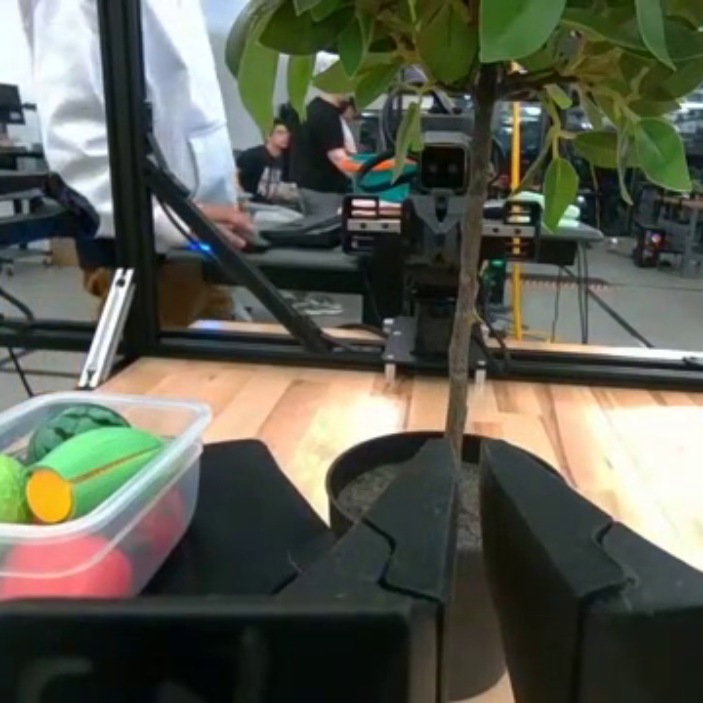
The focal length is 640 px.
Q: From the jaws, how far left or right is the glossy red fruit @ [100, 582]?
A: Left: 16.7 cm
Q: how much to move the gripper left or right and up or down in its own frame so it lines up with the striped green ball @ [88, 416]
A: Left: 21.0 cm and down: 11.3 cm
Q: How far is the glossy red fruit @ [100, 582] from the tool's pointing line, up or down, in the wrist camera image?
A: Down: 15.9 cm
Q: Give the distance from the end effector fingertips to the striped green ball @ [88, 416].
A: 34.7 cm
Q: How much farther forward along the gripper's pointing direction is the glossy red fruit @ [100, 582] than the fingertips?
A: 15.7 cm
